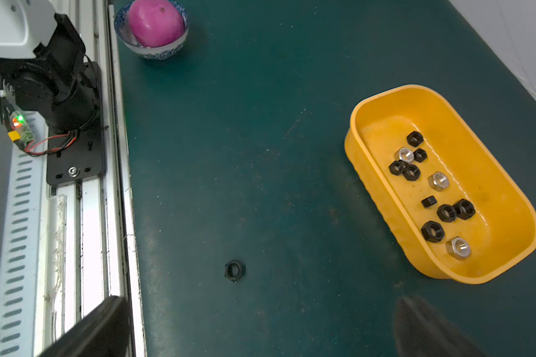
1. left or right: which way must the larger black nut at (445,213) be moved to line up with the gripper?
left
2. Which lateral direction should the end effector move to get clear of the silver nut at (459,249)?
left
3. Is the straight-line distance between the gripper's fingertips and the blue-patterned bowl at (162,52) at most 0.95 metres? (Y/N)
Y.
